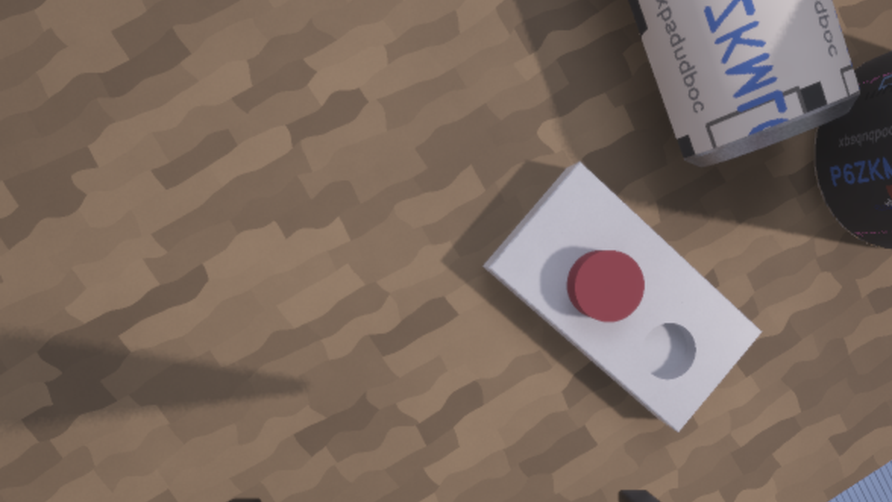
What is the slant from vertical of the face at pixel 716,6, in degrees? 51°
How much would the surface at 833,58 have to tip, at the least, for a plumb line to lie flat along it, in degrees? 70°
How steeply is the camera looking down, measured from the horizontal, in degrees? 86°
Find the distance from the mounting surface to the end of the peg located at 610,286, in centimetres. 1cm
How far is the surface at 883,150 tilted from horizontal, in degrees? 90°
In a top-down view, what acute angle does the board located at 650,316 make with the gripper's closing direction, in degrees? 42°
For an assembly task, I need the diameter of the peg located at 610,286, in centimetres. 2cm
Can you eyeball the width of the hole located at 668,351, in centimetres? 2cm
